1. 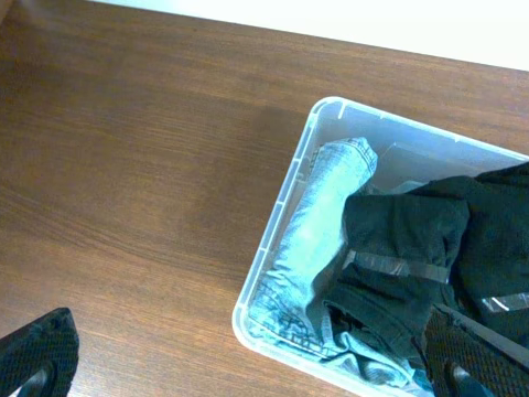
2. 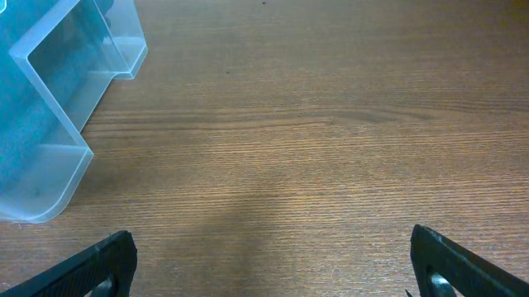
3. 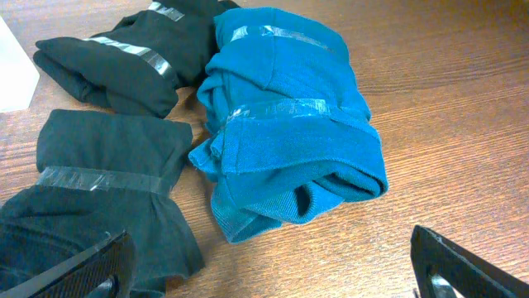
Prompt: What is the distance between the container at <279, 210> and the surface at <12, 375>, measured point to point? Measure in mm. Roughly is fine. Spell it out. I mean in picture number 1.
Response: two hundred ninety-nine millimetres

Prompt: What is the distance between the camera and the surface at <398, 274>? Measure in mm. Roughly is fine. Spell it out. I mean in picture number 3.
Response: one hundred eighty-five millimetres

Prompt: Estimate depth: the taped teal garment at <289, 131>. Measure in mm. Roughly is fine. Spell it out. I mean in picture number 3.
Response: one hundred seventy-eight millimetres

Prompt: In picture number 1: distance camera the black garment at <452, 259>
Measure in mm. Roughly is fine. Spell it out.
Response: three hundred twenty millimetres

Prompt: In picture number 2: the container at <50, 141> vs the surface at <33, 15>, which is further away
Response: the container at <50, 141>

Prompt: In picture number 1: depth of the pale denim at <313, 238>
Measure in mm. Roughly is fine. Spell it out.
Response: three hundred sixty-four millimetres

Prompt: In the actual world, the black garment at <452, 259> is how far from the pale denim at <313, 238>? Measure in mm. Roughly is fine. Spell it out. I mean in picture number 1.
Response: one hundred twenty-six millimetres

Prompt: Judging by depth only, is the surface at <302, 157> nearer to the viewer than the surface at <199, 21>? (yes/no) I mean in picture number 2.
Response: yes

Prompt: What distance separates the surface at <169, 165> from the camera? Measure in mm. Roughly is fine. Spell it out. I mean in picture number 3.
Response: two hundred four millimetres

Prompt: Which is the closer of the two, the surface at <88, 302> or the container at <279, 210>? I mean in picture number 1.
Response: the container at <279, 210>

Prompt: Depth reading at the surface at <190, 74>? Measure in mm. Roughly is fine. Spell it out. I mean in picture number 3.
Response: two hundred sixty millimetres

